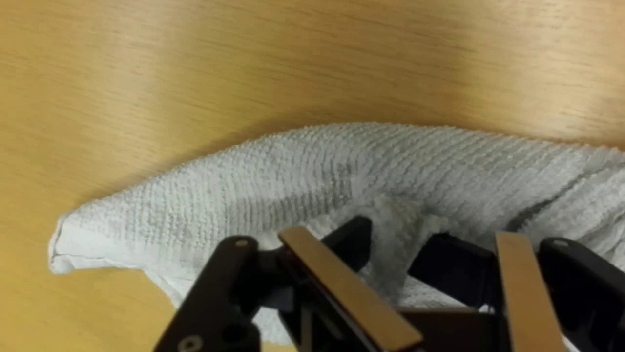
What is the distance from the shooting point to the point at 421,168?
0.159m

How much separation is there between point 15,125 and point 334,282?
0.916ft

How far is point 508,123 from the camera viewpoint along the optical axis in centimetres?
16.8

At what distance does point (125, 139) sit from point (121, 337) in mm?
158

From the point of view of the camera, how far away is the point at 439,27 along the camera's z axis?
0.543 ft

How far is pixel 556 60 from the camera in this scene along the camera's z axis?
156 millimetres

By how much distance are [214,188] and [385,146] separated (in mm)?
94

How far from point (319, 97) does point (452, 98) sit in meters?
0.066

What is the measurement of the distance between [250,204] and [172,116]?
82mm

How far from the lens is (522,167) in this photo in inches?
5.92

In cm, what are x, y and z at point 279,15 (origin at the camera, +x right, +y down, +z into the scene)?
(-1.8, -8.4, 18.6)

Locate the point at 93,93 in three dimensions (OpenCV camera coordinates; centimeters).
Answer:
(-14.4, -5.5, 23.4)

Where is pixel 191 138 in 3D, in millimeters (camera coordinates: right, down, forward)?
(-75, -24, 221)

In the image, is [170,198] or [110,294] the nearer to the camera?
[170,198]

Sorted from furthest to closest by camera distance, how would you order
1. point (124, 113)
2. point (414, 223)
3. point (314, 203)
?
1. point (124, 113)
2. point (314, 203)
3. point (414, 223)

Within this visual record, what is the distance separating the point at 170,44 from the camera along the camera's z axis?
0.689 feet

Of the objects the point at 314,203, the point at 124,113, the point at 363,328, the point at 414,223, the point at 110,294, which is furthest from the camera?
the point at 110,294

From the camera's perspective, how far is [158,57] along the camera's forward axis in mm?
215

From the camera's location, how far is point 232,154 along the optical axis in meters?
0.192

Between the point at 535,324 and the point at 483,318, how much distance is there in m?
0.013

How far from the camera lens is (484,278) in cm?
9.9

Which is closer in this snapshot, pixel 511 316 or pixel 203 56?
pixel 511 316

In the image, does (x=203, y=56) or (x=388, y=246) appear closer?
(x=388, y=246)
